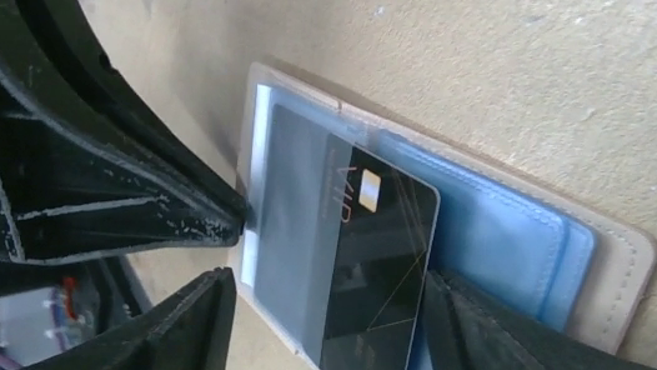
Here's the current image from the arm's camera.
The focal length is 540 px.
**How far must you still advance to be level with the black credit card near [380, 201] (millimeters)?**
21 millimetres

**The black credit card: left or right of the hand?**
right

